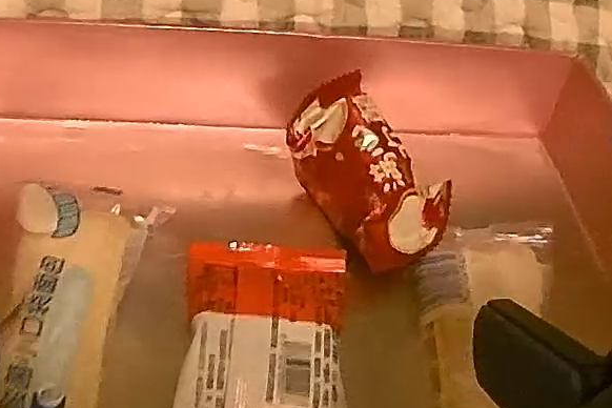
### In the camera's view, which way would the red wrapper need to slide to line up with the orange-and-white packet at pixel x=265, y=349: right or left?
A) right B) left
B

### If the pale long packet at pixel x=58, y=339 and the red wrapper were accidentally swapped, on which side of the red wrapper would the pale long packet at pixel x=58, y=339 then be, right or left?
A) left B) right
B

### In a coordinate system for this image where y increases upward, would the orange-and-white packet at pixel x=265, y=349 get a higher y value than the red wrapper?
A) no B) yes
A

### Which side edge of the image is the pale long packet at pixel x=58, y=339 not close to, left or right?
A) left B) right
B

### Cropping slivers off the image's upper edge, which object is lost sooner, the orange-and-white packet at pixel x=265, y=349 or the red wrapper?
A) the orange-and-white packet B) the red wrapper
B

